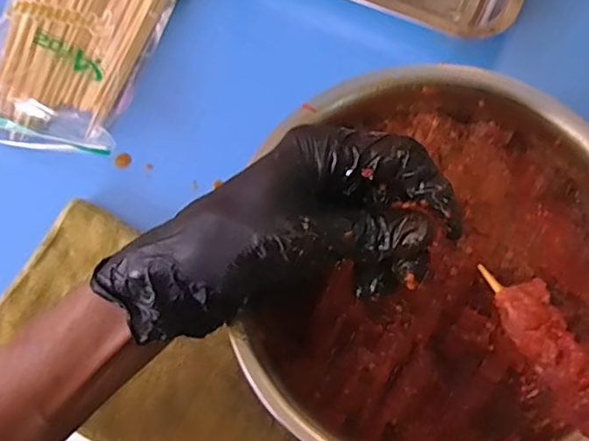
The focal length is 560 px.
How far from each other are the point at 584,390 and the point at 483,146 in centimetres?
17.8

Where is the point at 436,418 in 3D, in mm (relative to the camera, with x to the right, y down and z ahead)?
(90, 124, 344)

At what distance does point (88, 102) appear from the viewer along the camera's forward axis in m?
0.455

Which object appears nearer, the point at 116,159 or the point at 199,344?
the point at 199,344

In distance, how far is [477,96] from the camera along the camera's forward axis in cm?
33.6

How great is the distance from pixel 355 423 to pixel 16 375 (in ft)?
0.573

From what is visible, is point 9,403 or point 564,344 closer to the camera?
point 564,344

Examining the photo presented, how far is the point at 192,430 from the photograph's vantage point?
1.206 ft

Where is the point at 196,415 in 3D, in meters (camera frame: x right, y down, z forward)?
(-0.061, 0.125, 0.370)

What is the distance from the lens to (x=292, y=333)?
0.336m

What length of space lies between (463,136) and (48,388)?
0.271 meters

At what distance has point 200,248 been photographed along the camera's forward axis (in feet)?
0.812

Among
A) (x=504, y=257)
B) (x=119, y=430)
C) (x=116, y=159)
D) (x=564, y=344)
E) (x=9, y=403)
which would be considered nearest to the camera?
(x=564, y=344)

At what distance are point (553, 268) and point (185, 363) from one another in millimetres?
243

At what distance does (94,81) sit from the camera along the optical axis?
0.458 meters

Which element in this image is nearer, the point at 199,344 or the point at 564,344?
the point at 564,344

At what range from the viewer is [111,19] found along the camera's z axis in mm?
476

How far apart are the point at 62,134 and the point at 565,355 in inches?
15.12

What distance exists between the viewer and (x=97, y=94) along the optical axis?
1.499 ft

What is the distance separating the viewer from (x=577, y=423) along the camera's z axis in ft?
0.718

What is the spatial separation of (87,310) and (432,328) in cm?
19.4

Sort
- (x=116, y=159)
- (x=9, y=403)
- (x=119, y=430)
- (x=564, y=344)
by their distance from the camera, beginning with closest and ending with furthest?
(x=564, y=344), (x=9, y=403), (x=119, y=430), (x=116, y=159)

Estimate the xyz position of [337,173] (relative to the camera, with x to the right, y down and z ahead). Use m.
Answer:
(0.021, -0.022, 0.256)
